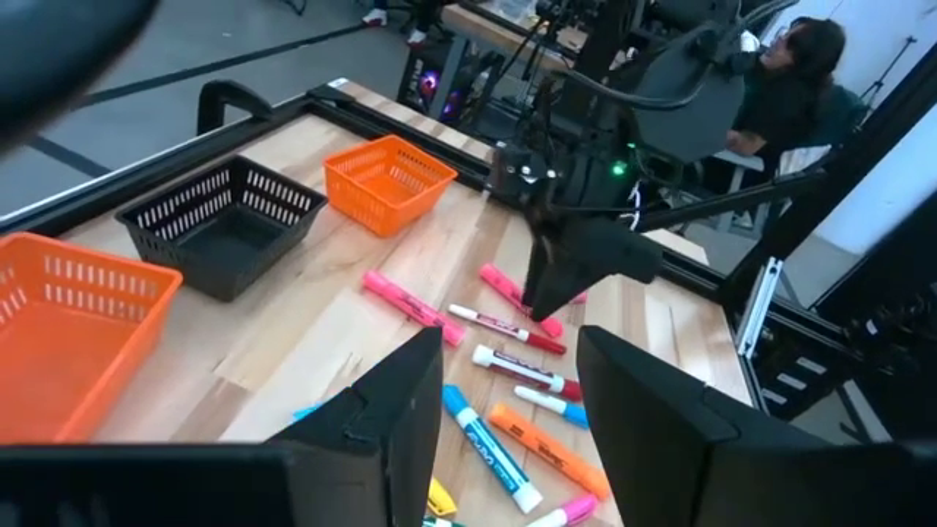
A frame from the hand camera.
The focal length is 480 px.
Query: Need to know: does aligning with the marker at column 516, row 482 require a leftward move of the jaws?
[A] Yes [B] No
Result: [B]
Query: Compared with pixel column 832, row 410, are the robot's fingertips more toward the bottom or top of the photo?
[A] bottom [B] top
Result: [B]
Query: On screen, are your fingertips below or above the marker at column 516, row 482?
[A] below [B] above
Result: [B]
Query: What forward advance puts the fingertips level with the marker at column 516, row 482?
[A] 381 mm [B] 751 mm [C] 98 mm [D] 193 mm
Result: [D]
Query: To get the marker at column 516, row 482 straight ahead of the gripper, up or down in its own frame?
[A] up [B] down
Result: [B]
